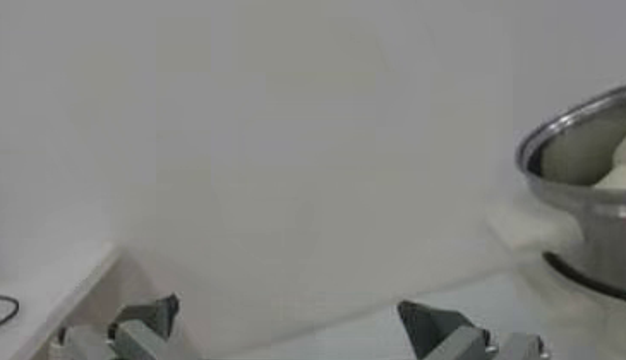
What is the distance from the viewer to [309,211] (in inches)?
28.61

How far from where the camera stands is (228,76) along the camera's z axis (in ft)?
2.27

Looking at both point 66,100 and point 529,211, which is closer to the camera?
point 529,211

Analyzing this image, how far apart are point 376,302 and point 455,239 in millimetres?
131

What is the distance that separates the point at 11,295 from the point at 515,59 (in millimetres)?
669

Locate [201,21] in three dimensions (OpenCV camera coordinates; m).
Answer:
(-0.137, -0.193, 0.677)

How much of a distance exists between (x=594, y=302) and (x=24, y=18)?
2.260ft

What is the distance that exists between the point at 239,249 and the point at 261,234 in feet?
0.12

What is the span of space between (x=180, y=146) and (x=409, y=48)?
30.6 centimetres

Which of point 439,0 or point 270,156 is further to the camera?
point 270,156

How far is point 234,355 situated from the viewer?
77.4 cm

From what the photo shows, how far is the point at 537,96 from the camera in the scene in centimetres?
68.1

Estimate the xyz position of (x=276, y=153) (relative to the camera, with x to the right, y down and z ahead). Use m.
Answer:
(-0.047, -0.034, 0.711)

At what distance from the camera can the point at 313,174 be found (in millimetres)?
715

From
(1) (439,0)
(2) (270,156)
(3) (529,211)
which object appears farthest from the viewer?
(2) (270,156)

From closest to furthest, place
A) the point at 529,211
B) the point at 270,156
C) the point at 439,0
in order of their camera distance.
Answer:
the point at 529,211 → the point at 439,0 → the point at 270,156

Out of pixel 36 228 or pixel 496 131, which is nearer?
pixel 496 131

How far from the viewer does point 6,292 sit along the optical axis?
696mm

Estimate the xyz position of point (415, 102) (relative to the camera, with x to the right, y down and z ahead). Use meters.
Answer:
(0.122, -0.094, 0.689)

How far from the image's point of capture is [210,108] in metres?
0.70

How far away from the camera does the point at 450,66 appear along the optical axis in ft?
2.22

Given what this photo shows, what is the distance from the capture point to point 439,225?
0.72 metres

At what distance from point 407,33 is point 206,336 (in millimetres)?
478
